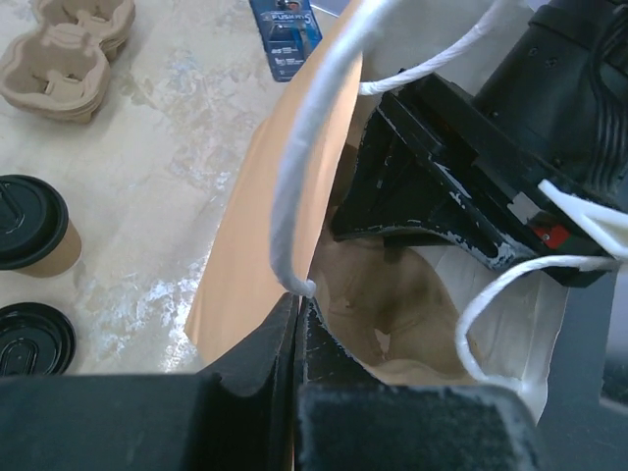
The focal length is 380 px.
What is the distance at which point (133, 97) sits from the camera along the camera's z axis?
20.20 inches

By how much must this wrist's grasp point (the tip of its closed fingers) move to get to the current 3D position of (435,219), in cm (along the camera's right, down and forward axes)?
(5.3, -3.2, 0.1)

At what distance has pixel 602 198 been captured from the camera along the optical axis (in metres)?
0.123

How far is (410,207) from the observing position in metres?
0.169

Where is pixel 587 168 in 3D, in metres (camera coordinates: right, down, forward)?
(0.091, -0.024, 0.128)

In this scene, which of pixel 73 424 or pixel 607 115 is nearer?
pixel 73 424

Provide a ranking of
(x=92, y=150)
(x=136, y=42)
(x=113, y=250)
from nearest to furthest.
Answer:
(x=113, y=250), (x=92, y=150), (x=136, y=42)

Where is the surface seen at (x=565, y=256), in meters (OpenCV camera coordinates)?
(0.083, 0.006, 0.128)

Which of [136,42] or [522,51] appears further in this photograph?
[136,42]

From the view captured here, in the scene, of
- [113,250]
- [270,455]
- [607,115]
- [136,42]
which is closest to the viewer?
[270,455]

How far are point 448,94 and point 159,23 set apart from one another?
1.887 feet

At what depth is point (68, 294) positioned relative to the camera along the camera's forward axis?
0.412m

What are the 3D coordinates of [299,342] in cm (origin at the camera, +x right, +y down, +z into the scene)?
(-0.5, 2.6, 9.4)

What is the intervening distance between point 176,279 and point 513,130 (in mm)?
398

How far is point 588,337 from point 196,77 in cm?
67.4

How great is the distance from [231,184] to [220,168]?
2.8cm

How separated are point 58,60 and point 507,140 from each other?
548 millimetres

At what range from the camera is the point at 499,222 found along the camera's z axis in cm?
13.0

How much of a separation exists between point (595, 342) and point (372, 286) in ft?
1.587

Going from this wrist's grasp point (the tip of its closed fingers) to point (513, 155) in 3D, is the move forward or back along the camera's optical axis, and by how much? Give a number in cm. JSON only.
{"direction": "back", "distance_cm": 2.4}

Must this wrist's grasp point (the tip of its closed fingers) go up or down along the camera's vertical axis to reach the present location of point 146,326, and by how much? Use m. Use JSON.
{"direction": "down", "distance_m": 0.072}

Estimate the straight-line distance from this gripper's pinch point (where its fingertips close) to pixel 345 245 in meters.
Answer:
0.089

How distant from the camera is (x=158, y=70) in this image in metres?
0.537

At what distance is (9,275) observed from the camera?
406 mm

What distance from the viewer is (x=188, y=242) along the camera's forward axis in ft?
1.520

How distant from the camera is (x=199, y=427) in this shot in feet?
0.110
